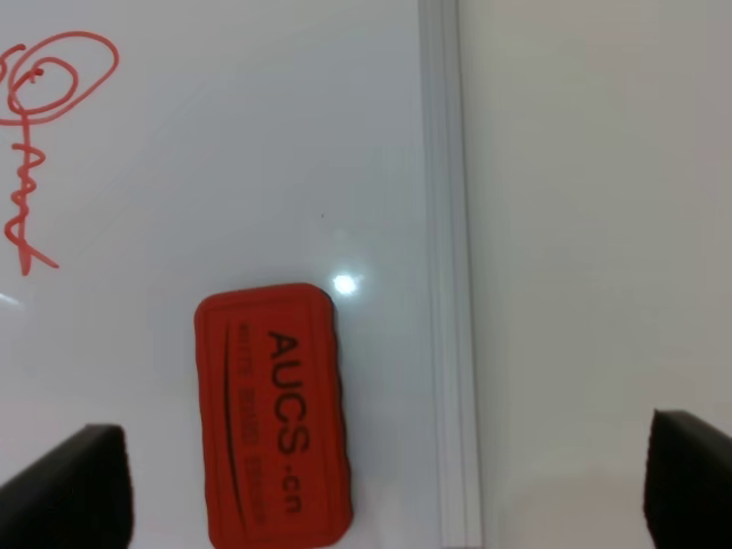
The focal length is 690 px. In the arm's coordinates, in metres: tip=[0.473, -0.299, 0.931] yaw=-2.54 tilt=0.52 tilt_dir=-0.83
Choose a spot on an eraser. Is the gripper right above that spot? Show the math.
Eraser: at (272, 418)
Spot straight below the gripper: (392, 394)
Gap right in the picture ≈ -0.047 m
Gap up in the picture ≈ -0.009 m
Picture right, in the arm's axes = (cos(yaw), sin(yaw)) = (cos(-2.54), sin(-2.54)) = (-0.824, -0.566)
Picture up, in the arm's axes = (-sin(yaw), cos(yaw)) = (0.566, -0.824)
Move = gap right × picture right + gap up × picture up = -0.047 × (-0.824, -0.566) + (-0.009) × (0.566, -0.824) = (0.034, 0.034) m
Goal = tip + move = (0.473, -0.299) + (0.034, 0.034) = (0.507, -0.265) m
Distance to move = √(0.034² + 0.034²) = 0.048 m
Lined up (within 0.02 m)? 0.048 ≥ 0.02, so no
